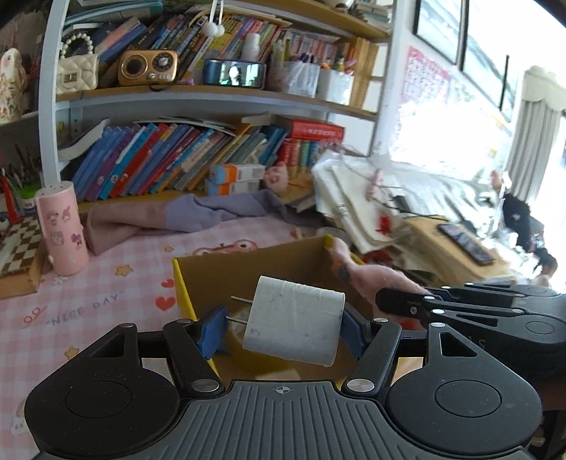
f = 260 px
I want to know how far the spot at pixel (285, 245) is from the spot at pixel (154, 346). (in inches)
Straight line: 11.5 inches.

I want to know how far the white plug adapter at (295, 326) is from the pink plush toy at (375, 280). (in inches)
Straight line: 3.6 inches.

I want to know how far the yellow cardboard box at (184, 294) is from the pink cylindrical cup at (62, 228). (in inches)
Straight line: 11.9 inches.

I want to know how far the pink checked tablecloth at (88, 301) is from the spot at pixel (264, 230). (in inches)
Straight line: 16.5 inches.

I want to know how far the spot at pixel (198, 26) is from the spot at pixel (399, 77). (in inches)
Straight line: 40.1 inches.

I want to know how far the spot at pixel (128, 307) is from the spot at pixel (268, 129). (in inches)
Straight line: 24.3 inches.

